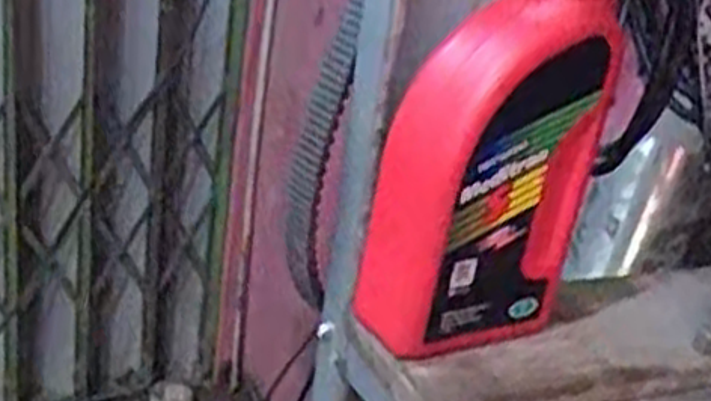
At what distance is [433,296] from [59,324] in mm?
1647

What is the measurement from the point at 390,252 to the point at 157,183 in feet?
4.639

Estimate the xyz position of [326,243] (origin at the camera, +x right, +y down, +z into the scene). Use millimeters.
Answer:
(-18, 26, 644)

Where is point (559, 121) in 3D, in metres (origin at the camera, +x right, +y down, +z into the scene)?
(0.103, -0.040, 0.550)

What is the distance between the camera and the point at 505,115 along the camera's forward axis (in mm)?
529

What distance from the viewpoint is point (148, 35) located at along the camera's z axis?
5.738 ft

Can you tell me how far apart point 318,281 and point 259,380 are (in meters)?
1.540

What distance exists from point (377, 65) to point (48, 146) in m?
1.328

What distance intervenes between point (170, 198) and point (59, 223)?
20.6 cm

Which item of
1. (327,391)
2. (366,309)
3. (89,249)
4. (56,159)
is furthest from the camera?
(89,249)

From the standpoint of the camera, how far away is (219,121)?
1954 millimetres

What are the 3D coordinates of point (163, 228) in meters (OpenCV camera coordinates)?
(-0.363, 0.053, 2.026)

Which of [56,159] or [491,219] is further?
[56,159]

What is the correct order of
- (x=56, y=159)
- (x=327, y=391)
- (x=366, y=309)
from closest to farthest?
(x=366, y=309) < (x=327, y=391) < (x=56, y=159)

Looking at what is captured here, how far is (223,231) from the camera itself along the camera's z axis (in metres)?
2.083

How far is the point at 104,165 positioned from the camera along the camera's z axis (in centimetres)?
185.8

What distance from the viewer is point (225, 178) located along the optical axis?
202.9 centimetres

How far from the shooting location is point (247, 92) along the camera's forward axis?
1.905 metres

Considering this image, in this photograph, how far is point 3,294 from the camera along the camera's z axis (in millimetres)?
1993

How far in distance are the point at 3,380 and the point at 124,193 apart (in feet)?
1.542

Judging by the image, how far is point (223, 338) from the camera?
223.4 centimetres

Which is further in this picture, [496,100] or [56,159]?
[56,159]
